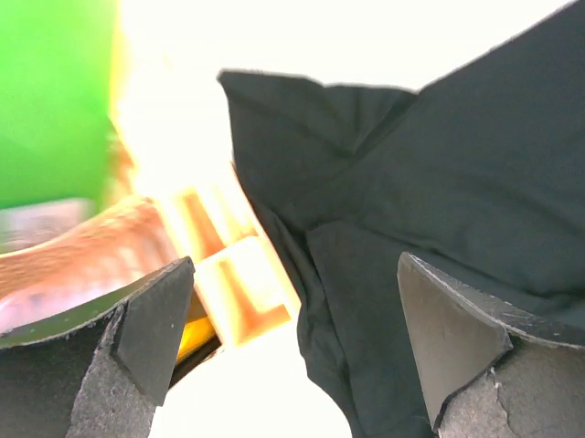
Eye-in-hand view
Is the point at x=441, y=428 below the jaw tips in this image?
Yes.
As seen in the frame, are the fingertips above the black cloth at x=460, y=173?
No.
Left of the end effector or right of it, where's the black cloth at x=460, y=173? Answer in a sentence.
With respect to the fingers, the black cloth at x=460, y=173 is located on the right.
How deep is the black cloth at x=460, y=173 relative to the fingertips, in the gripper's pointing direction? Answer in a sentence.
In the pointing direction, the distance still to close between the jaws and the black cloth at x=460, y=173 is 8.1in.
